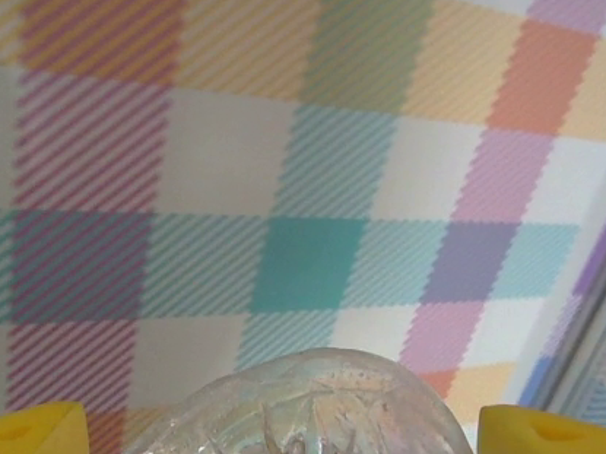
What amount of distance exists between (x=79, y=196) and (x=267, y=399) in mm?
268

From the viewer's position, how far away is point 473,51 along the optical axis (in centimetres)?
43.6

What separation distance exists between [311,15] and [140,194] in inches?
6.36

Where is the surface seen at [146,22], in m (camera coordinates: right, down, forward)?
(-0.091, -0.119, 0.326)

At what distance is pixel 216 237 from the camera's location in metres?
0.416

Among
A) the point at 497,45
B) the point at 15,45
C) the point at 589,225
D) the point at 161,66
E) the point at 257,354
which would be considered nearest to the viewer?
the point at 15,45

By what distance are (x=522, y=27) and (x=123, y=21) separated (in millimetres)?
301

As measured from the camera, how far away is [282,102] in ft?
1.272

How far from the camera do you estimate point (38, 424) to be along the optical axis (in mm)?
80

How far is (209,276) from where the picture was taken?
42.9 centimetres

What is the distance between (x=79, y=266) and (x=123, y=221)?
43mm

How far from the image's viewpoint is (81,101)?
13.05 inches

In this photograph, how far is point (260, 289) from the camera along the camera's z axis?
0.456 m

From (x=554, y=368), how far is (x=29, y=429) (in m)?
0.719

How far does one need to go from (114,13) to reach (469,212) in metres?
0.341

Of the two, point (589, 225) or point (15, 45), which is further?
point (589, 225)

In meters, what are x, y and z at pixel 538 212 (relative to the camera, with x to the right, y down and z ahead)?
(0.225, -0.014, 0.558)

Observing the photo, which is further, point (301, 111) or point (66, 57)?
point (301, 111)

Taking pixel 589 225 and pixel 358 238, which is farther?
pixel 589 225

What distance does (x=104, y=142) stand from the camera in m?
0.348

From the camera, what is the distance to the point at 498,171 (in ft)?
1.669

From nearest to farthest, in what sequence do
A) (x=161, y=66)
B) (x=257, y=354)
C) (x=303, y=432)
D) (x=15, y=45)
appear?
(x=303, y=432)
(x=15, y=45)
(x=161, y=66)
(x=257, y=354)

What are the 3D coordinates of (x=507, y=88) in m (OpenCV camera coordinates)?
(0.165, -0.112, 0.468)
